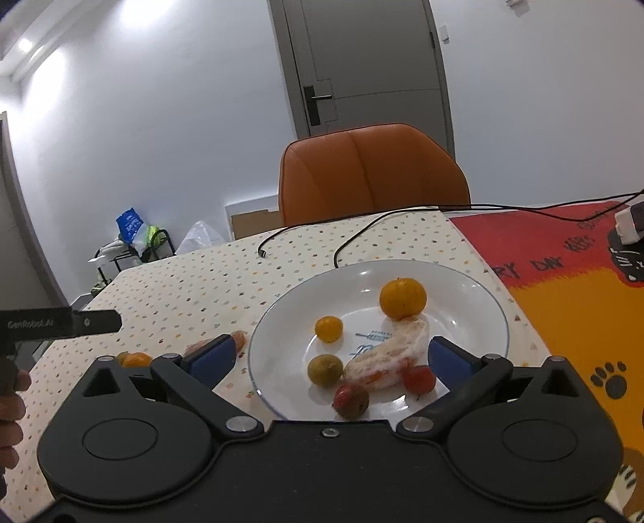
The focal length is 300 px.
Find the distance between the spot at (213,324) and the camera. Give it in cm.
approx. 34.3 cm
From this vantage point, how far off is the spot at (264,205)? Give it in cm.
approx. 173.9 cm
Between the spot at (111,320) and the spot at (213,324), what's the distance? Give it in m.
approx. 0.152 m
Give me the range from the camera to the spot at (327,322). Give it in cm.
approx. 27.1 cm
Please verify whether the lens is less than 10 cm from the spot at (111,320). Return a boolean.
false
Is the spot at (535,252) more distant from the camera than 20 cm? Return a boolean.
true
